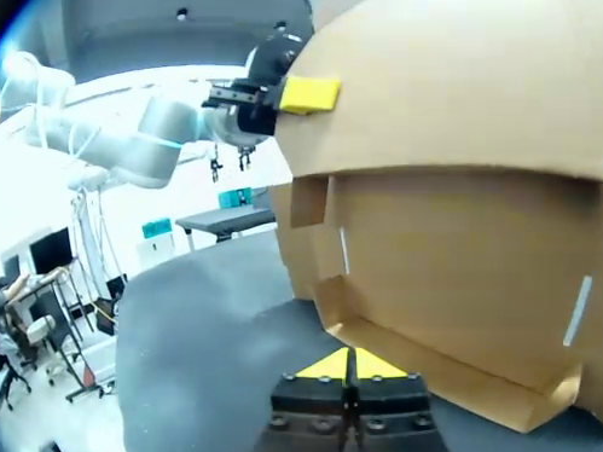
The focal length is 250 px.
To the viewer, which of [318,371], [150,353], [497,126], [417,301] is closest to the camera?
[497,126]

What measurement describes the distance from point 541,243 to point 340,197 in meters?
0.16

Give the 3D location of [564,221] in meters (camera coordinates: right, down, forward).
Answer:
(0.114, -0.006, 0.066)

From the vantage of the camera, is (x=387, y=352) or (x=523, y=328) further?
(x=387, y=352)

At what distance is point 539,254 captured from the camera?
0.08 meters

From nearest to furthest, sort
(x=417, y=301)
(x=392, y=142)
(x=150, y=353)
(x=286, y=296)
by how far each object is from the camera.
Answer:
(x=392, y=142) < (x=417, y=301) < (x=150, y=353) < (x=286, y=296)

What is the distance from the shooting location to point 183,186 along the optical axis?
8.806 feet

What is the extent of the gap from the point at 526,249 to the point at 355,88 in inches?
5.04

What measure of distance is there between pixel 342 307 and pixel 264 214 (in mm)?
1157

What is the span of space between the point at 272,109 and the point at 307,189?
0.08 metres

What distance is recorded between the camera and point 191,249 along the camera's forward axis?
2.13 metres

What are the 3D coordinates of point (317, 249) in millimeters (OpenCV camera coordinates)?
(15, 23, 245)

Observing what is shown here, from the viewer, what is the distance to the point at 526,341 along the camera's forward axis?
88 mm

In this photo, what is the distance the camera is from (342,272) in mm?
232

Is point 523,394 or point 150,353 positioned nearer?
point 523,394

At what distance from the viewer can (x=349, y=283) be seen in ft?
0.75

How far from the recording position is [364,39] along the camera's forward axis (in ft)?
0.41

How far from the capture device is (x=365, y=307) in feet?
0.72

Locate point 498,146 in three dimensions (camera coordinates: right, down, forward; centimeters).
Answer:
(6.5, -3.0, 6.4)

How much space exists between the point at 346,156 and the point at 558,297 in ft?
0.46

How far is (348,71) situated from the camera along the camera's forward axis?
0.451 ft

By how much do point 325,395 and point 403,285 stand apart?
4.93 inches
